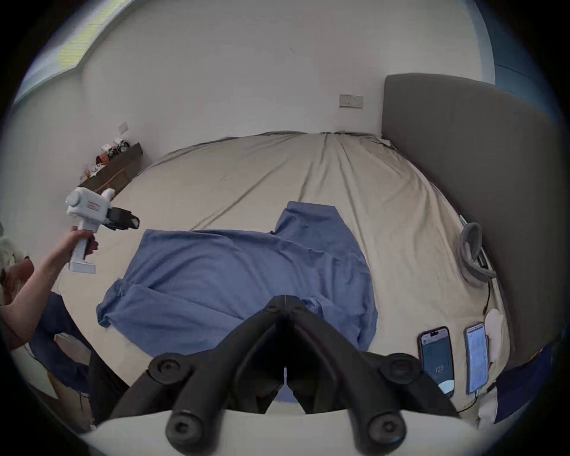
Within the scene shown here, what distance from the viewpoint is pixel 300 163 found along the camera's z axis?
71.5 centimetres

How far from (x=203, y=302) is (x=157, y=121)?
1.685m

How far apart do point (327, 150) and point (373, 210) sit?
1.675 feet

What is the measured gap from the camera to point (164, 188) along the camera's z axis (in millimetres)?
711

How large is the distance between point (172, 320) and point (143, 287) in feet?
0.486

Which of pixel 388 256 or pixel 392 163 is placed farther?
pixel 392 163

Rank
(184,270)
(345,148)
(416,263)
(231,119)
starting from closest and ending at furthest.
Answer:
(416,263) < (184,270) < (345,148) < (231,119)

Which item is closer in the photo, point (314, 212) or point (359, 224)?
point (359, 224)

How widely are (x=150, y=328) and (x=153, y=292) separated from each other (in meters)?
0.091

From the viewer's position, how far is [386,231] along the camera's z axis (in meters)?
0.394

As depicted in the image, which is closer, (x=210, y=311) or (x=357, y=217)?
(x=210, y=311)

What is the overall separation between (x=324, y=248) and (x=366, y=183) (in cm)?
35.2

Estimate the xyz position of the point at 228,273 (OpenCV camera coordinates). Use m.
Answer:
(-0.125, 0.100, 0.350)

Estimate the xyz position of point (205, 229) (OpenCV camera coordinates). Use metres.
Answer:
(-0.227, 0.004, 0.451)

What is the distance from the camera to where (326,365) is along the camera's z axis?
5.0 cm

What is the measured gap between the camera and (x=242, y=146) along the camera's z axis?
3.309ft

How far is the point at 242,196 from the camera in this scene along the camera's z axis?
0.560 m

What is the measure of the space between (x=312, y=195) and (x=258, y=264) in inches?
11.25

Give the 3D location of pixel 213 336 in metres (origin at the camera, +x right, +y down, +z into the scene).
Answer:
(-0.132, 0.199, 0.252)

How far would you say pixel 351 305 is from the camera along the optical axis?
0.905 feet

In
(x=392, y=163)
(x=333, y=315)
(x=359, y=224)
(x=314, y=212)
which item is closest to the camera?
(x=333, y=315)

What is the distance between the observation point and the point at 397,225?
0.403 meters

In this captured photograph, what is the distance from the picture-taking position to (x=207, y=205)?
54.2cm
